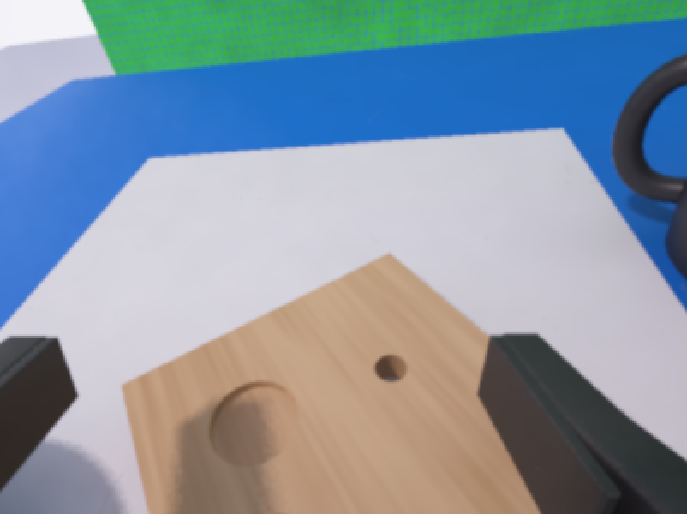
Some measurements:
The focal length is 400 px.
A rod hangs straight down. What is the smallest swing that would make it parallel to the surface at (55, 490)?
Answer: 90°.
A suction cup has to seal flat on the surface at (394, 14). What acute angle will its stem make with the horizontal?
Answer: 0°.
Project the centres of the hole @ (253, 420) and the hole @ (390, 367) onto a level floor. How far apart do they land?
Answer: 43mm.
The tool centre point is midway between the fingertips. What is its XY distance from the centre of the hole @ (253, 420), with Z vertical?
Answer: 15mm.
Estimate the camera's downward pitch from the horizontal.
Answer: 40°.
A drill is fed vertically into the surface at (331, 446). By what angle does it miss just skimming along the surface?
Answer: 90°.
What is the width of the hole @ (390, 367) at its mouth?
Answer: 10mm.
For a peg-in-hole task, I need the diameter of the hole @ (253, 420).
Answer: 26mm.
